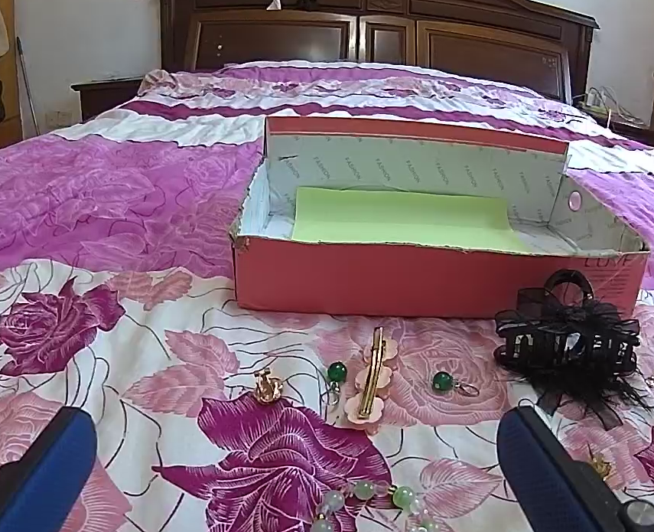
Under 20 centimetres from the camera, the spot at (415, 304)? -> no
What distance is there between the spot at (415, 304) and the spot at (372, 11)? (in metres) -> 1.965 metres
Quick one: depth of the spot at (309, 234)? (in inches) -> 14.5 inches
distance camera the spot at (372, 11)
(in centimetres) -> 185.7 centimetres
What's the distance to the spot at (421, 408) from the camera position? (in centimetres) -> 20.6 centimetres
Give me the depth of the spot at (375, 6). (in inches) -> 72.8 inches
